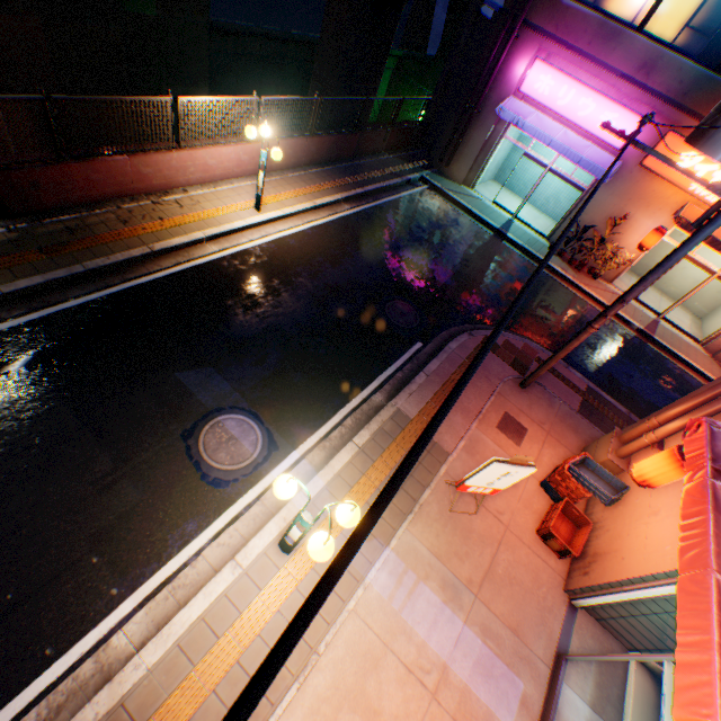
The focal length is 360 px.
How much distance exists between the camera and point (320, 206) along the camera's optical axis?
1204 centimetres

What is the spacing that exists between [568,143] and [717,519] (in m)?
14.9

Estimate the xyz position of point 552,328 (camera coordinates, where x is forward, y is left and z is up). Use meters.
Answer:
(12.38, -6.59, 1.10)

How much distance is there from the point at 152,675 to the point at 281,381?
15.4 ft

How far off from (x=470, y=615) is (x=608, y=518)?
3344 millimetres

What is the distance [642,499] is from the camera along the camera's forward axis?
254 inches

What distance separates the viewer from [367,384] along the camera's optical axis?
8188 millimetres

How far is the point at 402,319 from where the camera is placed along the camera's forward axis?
10.0 meters

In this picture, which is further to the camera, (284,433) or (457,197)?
(457,197)

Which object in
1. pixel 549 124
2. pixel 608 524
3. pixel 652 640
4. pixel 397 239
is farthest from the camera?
pixel 549 124

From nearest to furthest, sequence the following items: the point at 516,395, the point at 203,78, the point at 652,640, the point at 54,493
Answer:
the point at 54,493 < the point at 652,640 < the point at 516,395 < the point at 203,78

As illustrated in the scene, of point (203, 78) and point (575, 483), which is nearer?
point (575, 483)

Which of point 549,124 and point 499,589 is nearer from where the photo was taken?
point 499,589

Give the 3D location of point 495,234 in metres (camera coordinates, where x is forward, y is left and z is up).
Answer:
(15.56, -5.81, 5.42)

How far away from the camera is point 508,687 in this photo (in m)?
5.29

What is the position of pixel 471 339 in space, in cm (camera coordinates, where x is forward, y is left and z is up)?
(1013, -312, 59)

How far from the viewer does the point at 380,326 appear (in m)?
9.55

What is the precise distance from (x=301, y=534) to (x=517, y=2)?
1821 cm

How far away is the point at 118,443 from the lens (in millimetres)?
5777

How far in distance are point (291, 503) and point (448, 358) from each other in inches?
213

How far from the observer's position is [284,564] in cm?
531

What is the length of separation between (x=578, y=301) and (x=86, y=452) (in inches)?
631

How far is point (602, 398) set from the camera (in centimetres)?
1047
